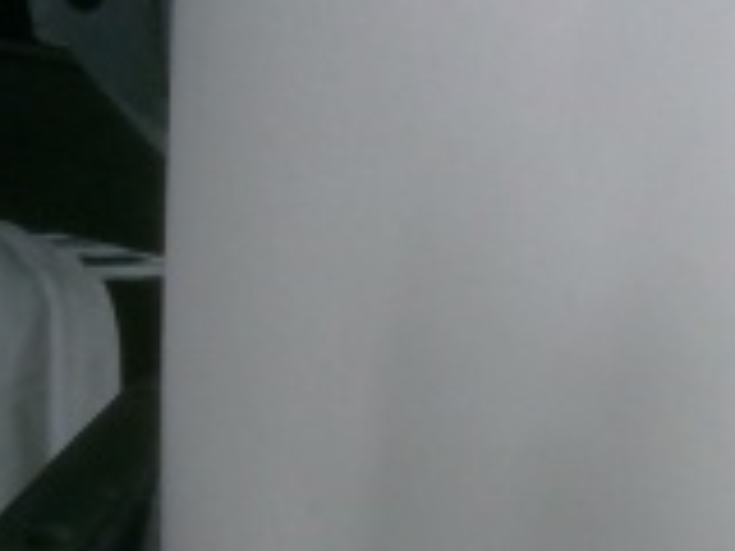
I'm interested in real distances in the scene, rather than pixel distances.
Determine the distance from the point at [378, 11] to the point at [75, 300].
259 millimetres

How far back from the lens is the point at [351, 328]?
64 millimetres

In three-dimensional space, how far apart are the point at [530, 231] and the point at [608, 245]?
5 millimetres

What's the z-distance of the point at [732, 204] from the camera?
59 millimetres

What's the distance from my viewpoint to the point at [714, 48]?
60 millimetres

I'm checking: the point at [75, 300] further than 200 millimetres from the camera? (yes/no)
Yes

